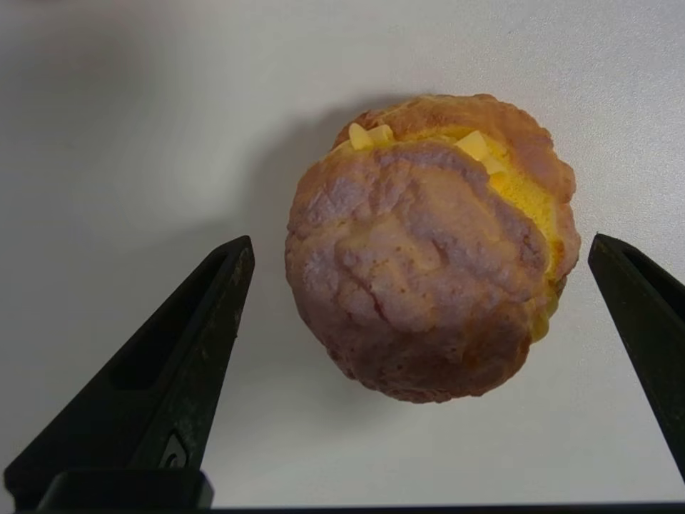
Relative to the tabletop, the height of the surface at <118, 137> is 0 inches.
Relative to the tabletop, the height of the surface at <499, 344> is 2 inches.
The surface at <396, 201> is 2 inches above the tabletop.
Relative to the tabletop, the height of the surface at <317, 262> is 2 inches.
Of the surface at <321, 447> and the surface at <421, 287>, the surface at <421, 287> is higher.
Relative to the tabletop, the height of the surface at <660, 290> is 2 inches.
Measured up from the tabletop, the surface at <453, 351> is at 2 inches.
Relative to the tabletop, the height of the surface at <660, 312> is 2 inches.
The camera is 6 inches above the tabletop.
